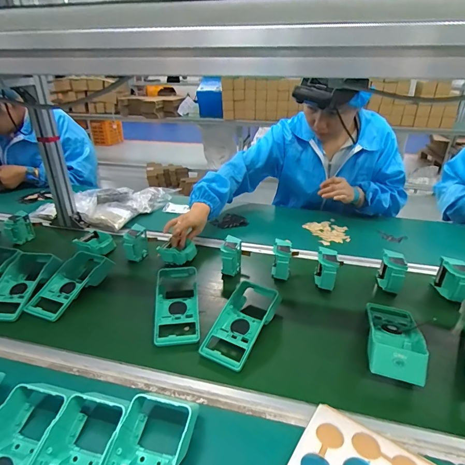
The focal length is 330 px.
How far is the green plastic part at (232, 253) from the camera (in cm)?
76.6
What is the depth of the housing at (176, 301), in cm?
64.7
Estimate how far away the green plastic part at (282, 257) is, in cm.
75.8
